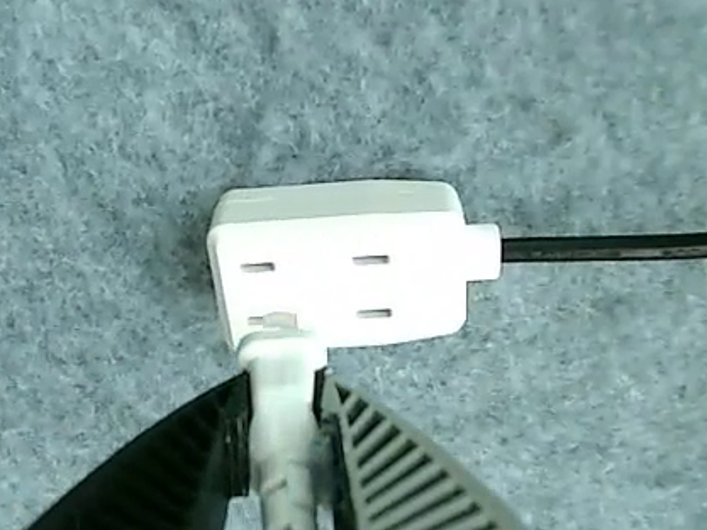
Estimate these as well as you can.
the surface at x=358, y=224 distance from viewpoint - 143 mm
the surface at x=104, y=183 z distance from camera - 160 mm
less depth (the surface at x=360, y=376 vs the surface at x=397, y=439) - the surface at x=397, y=439
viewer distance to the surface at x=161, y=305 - 173 mm
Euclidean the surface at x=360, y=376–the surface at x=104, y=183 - 72 mm
